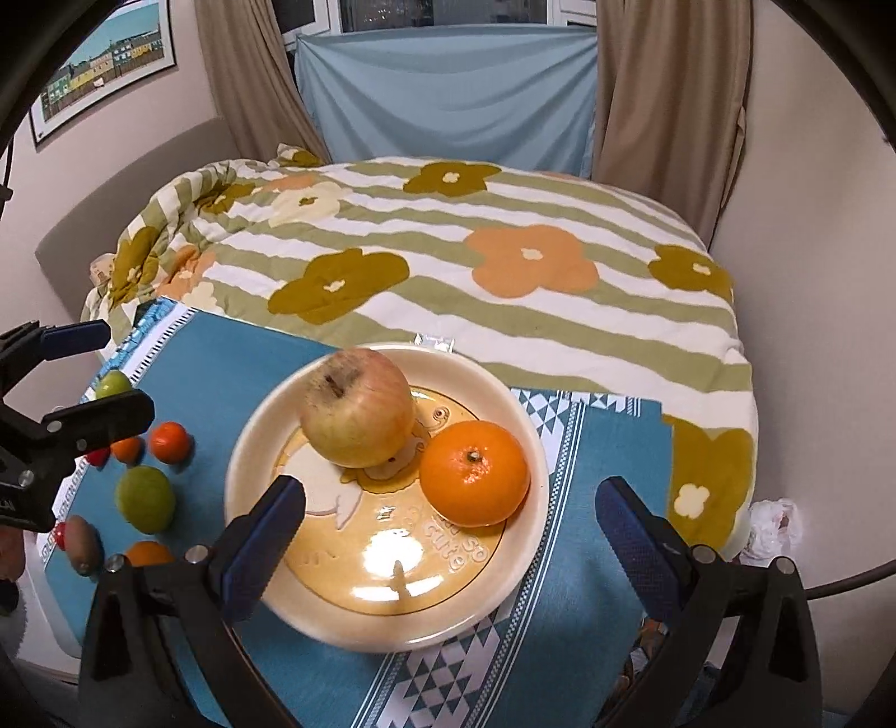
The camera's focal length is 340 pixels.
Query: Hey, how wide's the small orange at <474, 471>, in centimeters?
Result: A grasp on the small orange at <474, 471> requires a jaw opening of about 5.7 cm.
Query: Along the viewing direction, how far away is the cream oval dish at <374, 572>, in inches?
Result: The cream oval dish at <374, 572> appears at a camera distance of 7.0 in.
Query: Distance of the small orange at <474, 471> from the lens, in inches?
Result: The distance from the camera to the small orange at <474, 471> is 6.5 in.
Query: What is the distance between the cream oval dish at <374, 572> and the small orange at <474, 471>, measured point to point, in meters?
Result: Straight-line distance, the cream oval dish at <374, 572> to the small orange at <474, 471>: 0.090 m.
